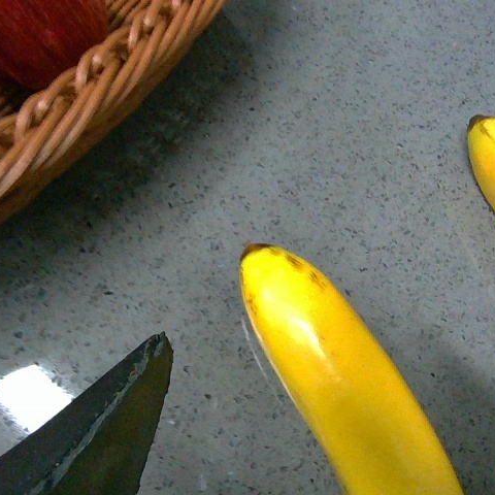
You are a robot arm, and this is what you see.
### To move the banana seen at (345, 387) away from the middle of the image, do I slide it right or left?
right

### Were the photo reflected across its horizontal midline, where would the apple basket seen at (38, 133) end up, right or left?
left

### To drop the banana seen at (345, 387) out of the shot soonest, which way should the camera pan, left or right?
left

